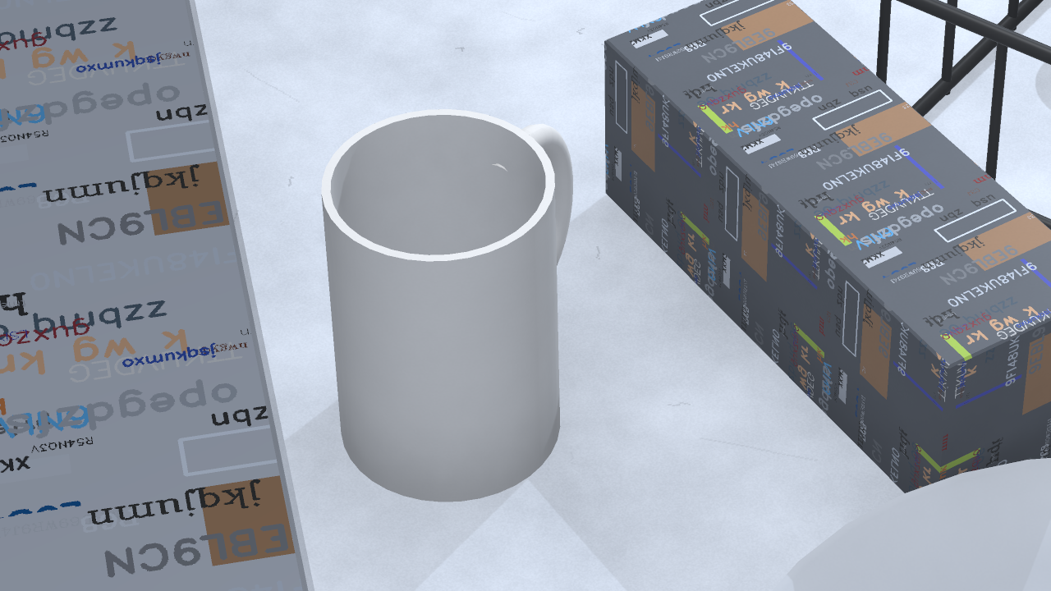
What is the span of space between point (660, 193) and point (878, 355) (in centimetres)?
13.3

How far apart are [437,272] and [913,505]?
176 millimetres

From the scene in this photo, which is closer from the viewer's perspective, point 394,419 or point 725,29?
point 394,419

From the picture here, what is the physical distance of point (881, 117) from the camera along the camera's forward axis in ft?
3.944

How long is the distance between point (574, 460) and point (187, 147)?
1330 millimetres

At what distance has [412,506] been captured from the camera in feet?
3.842

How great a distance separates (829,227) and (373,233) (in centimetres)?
15.5

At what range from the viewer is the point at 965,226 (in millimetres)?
1159

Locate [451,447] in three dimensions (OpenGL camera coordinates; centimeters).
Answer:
(-2.5, -5.1, -115.5)

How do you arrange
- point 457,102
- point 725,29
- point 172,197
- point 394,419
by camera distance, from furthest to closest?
point 172,197 → point 457,102 → point 725,29 → point 394,419

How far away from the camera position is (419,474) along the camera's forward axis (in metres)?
1.165

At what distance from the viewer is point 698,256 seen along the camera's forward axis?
1.239m

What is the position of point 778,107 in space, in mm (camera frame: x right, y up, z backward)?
(89, 66, -1207)

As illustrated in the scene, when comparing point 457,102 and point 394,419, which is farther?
point 457,102

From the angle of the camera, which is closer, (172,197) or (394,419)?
(394,419)

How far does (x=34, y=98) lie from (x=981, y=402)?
1.496 meters

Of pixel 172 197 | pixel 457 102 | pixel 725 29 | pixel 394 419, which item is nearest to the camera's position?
pixel 394 419

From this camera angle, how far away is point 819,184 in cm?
117.7

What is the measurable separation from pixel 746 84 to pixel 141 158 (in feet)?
4.275

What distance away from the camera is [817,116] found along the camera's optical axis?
120.3 cm

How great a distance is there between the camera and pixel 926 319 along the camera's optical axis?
1.126m

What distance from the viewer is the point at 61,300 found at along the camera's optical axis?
7.752 feet

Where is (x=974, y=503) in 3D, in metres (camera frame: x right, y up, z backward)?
(0.148, -0.069, -1.137)
